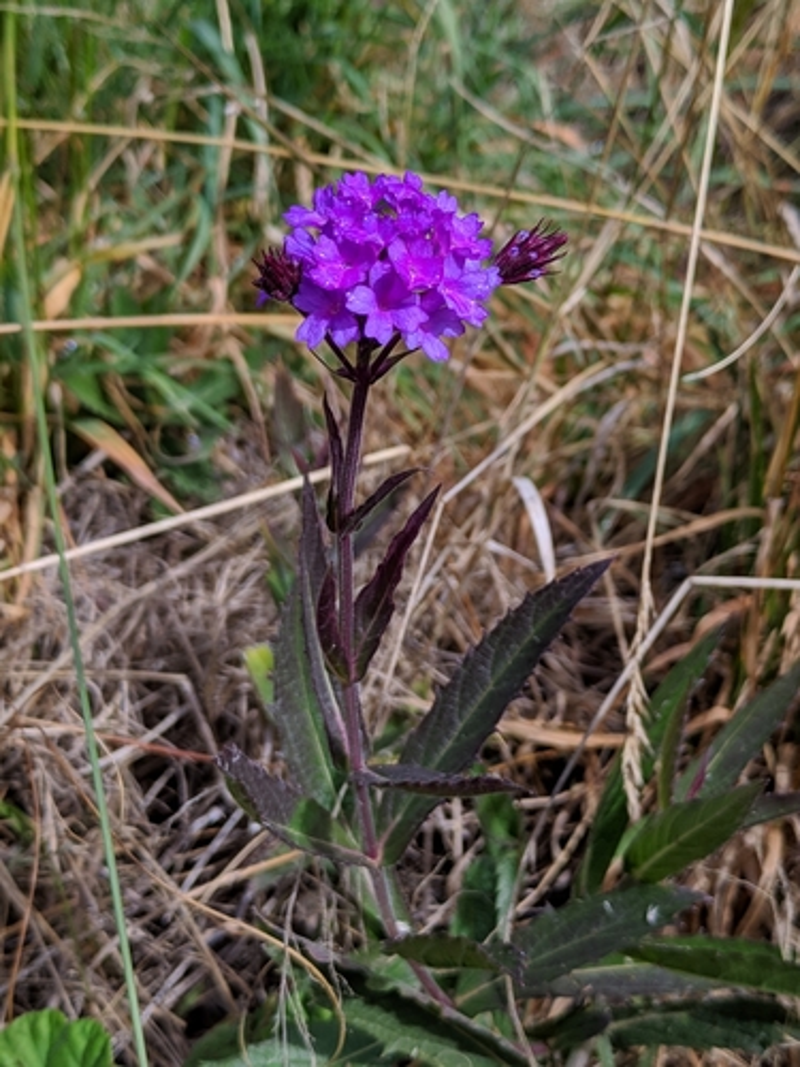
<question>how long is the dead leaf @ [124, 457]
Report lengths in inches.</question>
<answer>about 1.6 inches</answer>
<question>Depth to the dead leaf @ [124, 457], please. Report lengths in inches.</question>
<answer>about 18.7 inches</answer>
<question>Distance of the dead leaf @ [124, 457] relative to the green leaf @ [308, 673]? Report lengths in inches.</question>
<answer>about 5.6 inches</answer>
